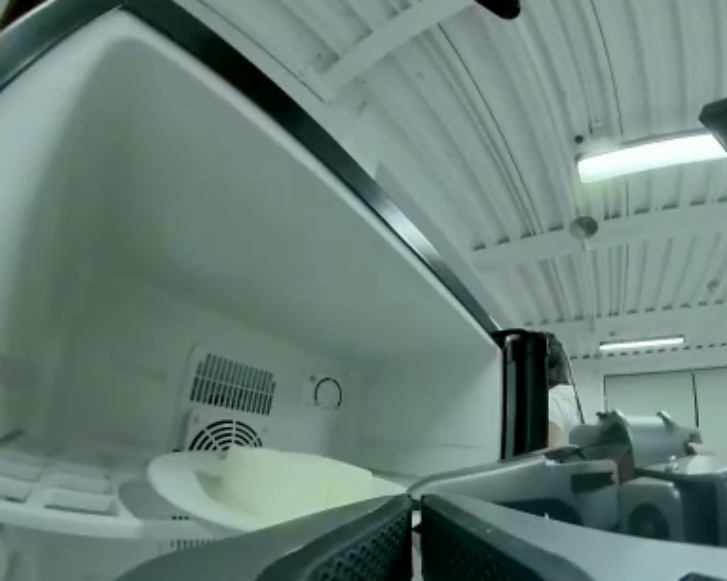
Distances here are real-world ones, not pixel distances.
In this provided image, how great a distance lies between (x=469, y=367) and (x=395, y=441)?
0.151 m

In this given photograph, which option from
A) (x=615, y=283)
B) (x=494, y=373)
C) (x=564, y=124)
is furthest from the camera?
(x=615, y=283)

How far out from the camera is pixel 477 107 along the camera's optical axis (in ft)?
6.591

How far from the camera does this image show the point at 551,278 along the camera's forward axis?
11.510ft

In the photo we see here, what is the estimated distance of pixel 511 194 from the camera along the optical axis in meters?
2.614

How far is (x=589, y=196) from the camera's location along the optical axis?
230.3 cm

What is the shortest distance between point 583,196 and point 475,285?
1.669 metres

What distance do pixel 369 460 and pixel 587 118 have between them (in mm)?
2712

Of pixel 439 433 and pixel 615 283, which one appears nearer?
pixel 439 433

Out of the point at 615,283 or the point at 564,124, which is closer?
the point at 564,124

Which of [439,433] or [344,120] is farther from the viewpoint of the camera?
[344,120]

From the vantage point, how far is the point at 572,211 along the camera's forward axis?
251.9 centimetres

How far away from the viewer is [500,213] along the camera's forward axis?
9.382 feet

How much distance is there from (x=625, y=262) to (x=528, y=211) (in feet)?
5.313

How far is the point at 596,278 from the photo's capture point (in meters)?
3.197

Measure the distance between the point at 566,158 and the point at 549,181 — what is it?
0.287 metres

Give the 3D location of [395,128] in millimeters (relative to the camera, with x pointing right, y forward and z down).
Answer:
(226, 2329, -1358)

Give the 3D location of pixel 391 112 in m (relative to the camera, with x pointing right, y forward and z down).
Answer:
(0.182, 2.224, -1.432)

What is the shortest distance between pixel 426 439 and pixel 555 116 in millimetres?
2570

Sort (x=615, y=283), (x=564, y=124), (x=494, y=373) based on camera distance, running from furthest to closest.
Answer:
1. (x=615, y=283)
2. (x=564, y=124)
3. (x=494, y=373)

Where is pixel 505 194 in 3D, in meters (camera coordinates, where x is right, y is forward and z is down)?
(1.356, 2.640, -1.005)

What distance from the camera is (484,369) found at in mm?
333

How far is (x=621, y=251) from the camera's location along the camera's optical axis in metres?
2.673
